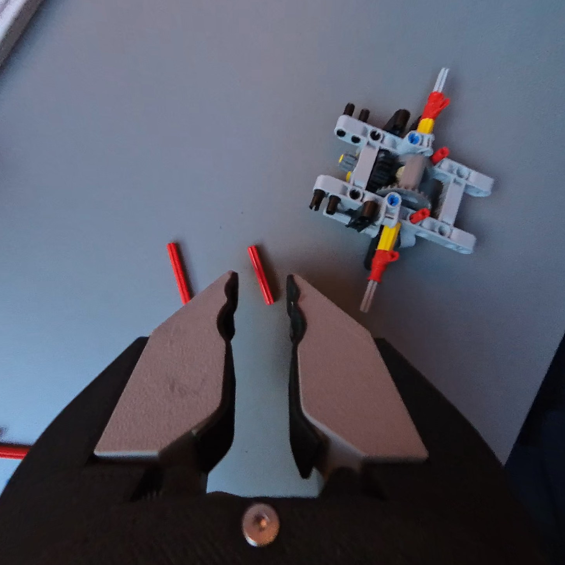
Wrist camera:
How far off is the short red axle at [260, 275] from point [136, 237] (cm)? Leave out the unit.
6.4
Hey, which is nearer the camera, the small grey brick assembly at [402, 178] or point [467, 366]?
small grey brick assembly at [402, 178]
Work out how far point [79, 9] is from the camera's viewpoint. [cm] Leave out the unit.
15.6
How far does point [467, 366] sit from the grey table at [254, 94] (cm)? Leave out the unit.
19.0
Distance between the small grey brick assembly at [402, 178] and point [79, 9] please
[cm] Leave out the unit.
17.6
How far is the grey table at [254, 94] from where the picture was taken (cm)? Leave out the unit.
17.1
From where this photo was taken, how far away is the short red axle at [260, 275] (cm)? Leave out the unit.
16.0
